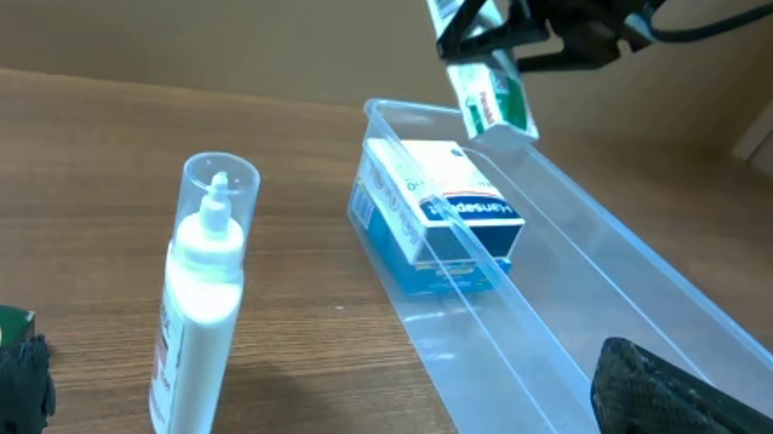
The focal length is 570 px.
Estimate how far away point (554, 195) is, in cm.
41.7
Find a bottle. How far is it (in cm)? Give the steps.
Location: (204, 283)
Edges: (162, 298), (238, 309)
Span in the image = √((238 - 162)² + (309 - 298)²) = 77 px
True span ≈ 3.0 cm
Depth = focal length · true span / span in the image = 570 · 3.0 / 77 = 22.2 cm
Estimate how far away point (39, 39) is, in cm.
54.1
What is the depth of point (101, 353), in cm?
29.7
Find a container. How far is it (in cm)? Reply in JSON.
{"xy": [508, 339], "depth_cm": 27.2}
